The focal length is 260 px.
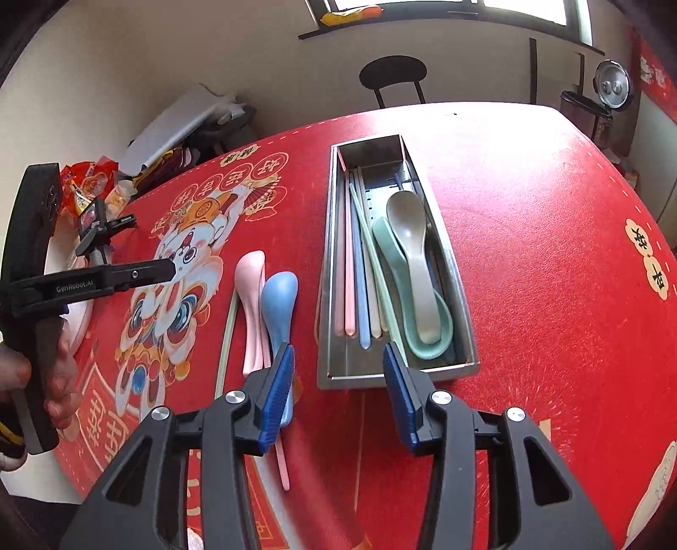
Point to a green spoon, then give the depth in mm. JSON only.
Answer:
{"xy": [391, 253], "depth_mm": 211}

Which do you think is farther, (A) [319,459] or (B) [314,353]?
(B) [314,353]

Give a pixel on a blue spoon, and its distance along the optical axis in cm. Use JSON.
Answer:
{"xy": [277, 300], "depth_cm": 22.2}

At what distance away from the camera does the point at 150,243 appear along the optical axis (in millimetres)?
417

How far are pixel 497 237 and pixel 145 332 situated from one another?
0.438 m

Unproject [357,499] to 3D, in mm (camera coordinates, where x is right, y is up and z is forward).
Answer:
(14, -150, 133)

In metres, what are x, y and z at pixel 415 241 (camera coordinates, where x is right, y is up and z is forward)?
(0.066, 0.034, 0.209)

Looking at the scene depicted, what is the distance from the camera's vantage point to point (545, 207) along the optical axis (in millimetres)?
210

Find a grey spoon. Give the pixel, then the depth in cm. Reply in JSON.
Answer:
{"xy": [412, 236], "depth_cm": 21.5}

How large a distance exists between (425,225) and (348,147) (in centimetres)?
15.9

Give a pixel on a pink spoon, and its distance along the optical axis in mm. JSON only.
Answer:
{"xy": [251, 291], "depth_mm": 245}

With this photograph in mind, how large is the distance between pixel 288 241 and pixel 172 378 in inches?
8.11

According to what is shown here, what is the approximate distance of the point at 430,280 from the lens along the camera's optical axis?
190 millimetres

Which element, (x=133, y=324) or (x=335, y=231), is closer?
(x=335, y=231)

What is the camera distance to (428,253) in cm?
20.2

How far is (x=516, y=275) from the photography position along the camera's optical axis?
0.186 m

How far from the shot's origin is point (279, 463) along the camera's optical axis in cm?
15.9

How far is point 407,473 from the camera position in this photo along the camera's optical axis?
0.135 metres

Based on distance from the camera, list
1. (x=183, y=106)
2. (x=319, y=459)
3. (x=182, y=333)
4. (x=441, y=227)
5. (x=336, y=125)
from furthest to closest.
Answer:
(x=183, y=106), (x=336, y=125), (x=182, y=333), (x=441, y=227), (x=319, y=459)

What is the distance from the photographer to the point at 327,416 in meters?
0.174

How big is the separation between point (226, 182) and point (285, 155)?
0.122 m

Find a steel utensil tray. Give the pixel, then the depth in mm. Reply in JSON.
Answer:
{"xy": [455, 277], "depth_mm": 160}

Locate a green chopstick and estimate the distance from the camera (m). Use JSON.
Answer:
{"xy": [226, 338], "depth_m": 0.235}
